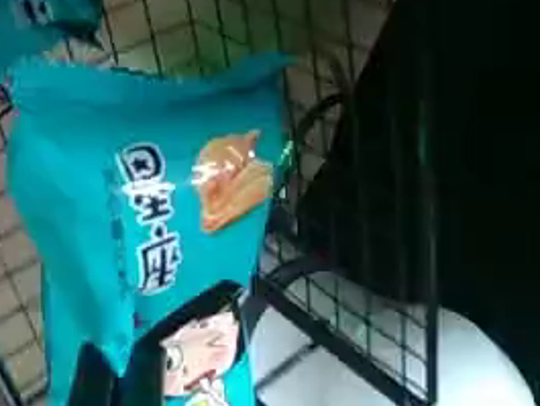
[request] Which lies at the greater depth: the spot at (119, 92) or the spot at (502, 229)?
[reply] Of the pair the spot at (119, 92) and the spot at (502, 229), the one farther out is the spot at (502, 229).
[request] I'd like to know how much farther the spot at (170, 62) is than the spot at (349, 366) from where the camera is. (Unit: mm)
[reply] Relative to the camera, the spot at (170, 62) is deeper than the spot at (349, 366) by 223 mm.
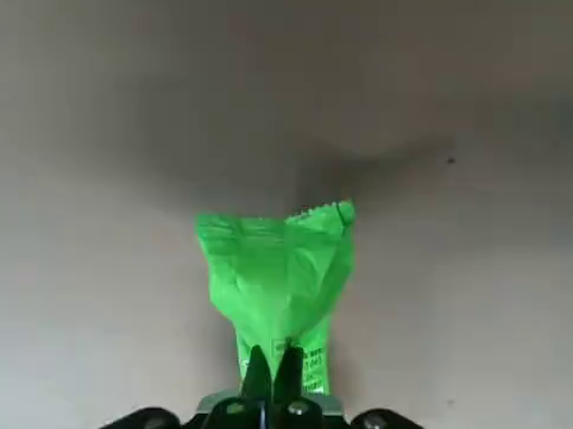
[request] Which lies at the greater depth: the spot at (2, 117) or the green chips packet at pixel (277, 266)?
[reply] Of the pair the spot at (2, 117) and the green chips packet at pixel (277, 266), the one farther out is the spot at (2, 117).
